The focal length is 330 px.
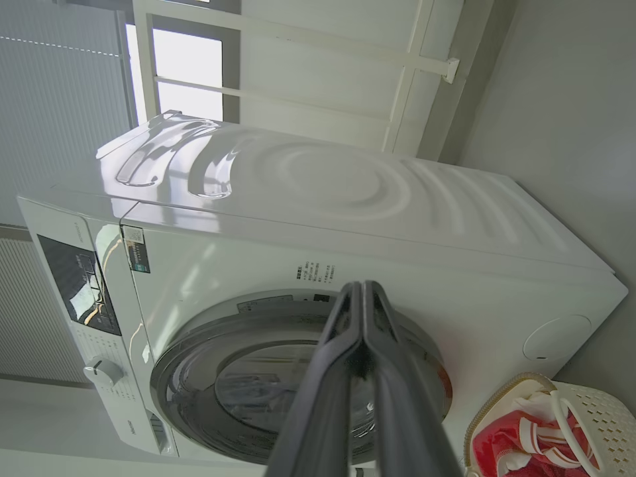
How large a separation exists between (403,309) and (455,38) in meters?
1.088

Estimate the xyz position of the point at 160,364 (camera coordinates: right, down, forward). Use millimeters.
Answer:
(-214, 171, 464)

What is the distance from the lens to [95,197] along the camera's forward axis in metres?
0.426

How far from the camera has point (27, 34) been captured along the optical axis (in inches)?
50.59

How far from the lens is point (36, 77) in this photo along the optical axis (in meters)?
1.362

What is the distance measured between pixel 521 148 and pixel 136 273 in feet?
2.801

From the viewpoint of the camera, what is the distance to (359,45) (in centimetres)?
103.5

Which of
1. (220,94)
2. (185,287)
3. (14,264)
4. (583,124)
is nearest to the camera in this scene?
(185,287)

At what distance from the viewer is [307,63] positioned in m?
1.114

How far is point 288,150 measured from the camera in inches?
26.01

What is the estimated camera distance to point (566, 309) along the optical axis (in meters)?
0.436

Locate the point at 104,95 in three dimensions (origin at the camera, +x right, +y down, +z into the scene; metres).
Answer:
(-0.870, -0.585, 1.388)

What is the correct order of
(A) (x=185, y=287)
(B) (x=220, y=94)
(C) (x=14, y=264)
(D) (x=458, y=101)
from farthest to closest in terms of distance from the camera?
1. (C) (x=14, y=264)
2. (B) (x=220, y=94)
3. (D) (x=458, y=101)
4. (A) (x=185, y=287)

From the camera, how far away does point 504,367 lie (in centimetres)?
51.1

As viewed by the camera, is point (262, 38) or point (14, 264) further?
point (14, 264)

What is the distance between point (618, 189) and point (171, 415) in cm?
80.3

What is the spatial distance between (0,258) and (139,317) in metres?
1.915

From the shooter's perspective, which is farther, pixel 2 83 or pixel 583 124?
pixel 2 83

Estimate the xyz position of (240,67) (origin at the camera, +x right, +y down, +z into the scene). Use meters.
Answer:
(-0.271, -0.597, 1.157)

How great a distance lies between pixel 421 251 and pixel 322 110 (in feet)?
3.030

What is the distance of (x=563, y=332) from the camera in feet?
1.515

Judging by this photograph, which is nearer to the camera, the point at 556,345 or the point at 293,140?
the point at 556,345

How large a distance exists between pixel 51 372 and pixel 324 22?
2641 mm
